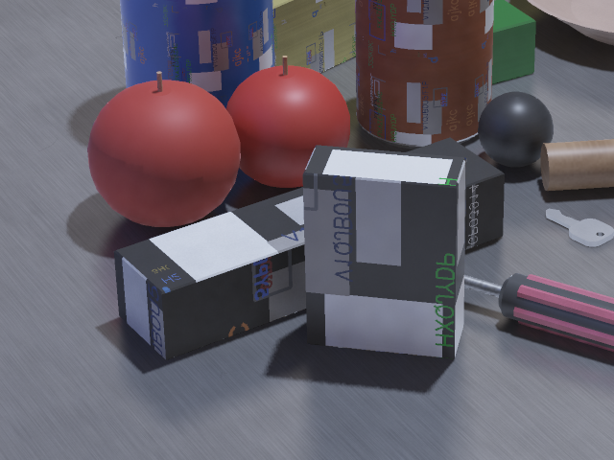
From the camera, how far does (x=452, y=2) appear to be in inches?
44.11

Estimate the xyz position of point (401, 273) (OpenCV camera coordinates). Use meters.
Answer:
(0.043, 0.020, 0.977)

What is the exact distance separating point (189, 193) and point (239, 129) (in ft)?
0.185

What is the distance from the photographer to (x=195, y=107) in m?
1.071

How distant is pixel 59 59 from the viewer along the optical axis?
1271 millimetres

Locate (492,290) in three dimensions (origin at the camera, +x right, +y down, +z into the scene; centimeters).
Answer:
(8.8, 2.9, 102.1)

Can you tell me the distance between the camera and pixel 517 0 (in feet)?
4.352

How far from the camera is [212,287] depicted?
39.18 inches

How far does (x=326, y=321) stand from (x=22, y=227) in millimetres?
193

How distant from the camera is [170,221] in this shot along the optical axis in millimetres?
1081

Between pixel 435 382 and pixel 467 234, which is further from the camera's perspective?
pixel 467 234

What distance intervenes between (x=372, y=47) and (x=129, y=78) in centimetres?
13.5

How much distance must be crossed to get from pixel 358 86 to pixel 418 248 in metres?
0.225

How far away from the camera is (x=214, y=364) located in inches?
39.22

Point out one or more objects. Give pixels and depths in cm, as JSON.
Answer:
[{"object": "ball", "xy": [515, 128], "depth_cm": 112.3}, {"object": "key", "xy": [583, 228], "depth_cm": 108.7}]

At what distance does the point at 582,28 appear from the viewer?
1.247 m

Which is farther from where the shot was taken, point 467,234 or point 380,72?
point 380,72

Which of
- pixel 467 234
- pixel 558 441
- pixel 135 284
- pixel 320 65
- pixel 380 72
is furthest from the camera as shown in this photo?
pixel 320 65
